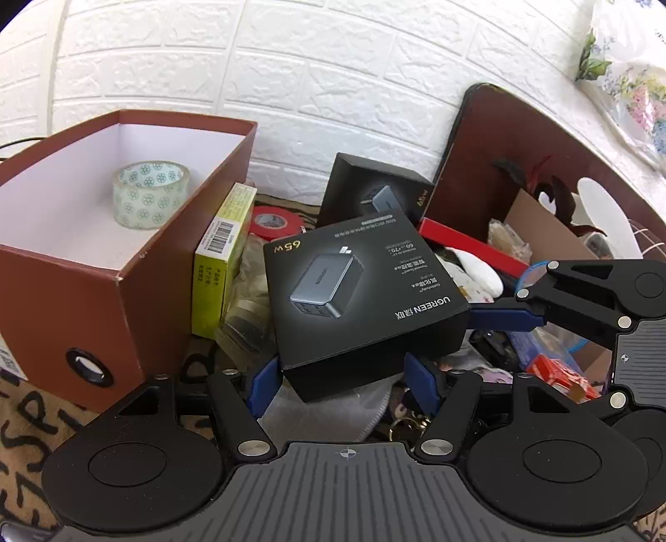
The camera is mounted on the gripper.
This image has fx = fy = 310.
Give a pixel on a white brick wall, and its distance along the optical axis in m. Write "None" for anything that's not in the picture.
column 312, row 84, 0.34 metres
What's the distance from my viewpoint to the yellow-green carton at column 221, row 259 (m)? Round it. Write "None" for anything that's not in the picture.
0.16
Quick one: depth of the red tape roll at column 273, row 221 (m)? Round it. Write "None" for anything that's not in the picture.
0.33
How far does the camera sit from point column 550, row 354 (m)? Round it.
0.19
